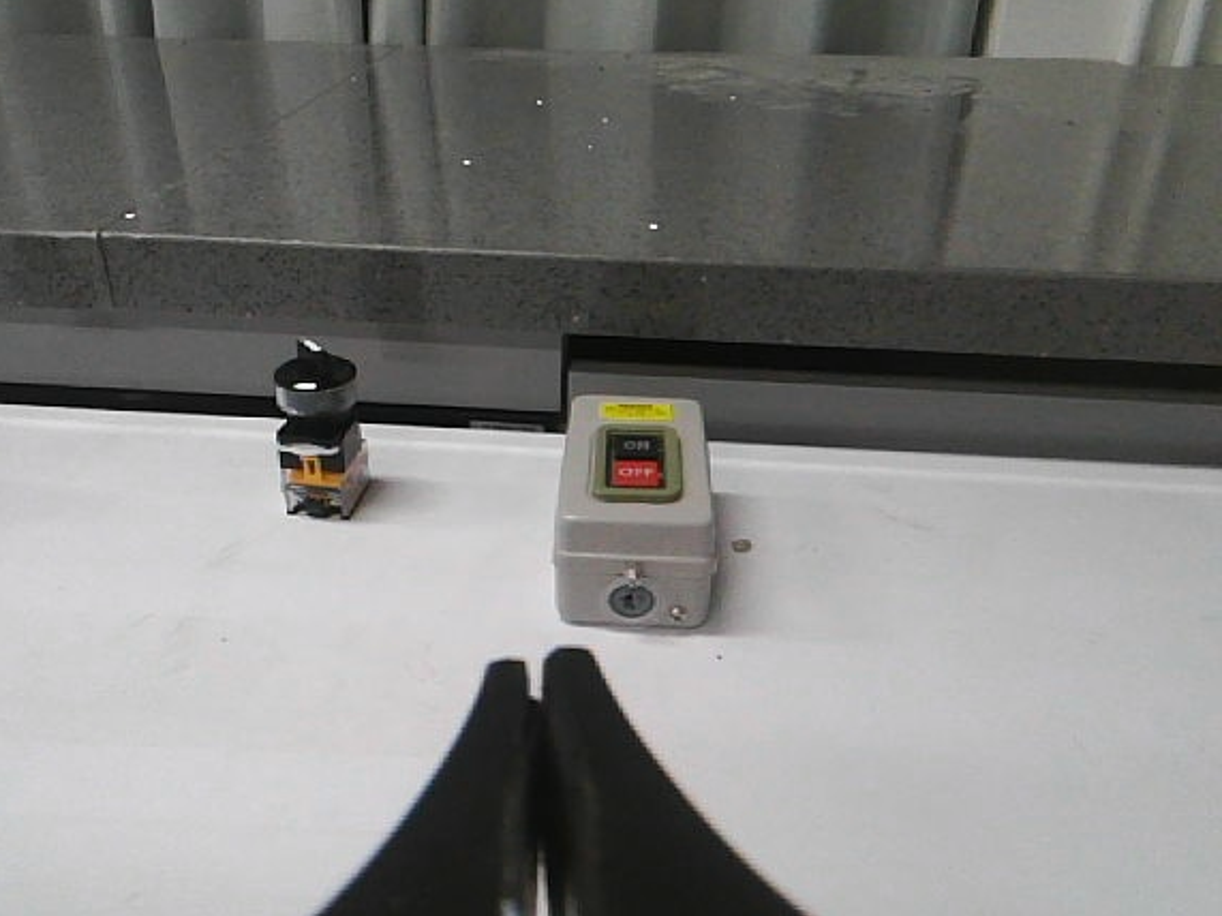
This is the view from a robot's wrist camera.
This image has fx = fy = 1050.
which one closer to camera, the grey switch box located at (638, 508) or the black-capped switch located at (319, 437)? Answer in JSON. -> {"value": "grey switch box"}
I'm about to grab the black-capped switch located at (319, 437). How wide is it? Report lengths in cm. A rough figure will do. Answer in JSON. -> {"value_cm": 3}
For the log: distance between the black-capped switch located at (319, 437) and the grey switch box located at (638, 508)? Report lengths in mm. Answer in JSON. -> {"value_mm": 144}
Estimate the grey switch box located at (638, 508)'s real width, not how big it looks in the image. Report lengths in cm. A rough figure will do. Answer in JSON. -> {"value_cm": 6}
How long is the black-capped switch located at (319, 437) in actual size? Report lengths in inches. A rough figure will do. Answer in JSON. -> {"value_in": 3}
